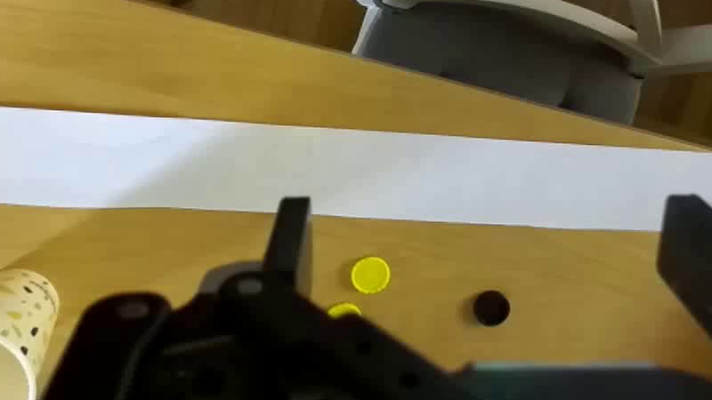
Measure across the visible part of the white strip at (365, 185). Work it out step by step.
Physical span ≈ 7.2 cm
Edges: (364, 217), (369, 131)
Span in pixels = √((369 - 364)² + (217 - 131)²) = 86 px
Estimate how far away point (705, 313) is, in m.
0.140
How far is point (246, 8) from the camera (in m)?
1.175
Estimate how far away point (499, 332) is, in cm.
58.3
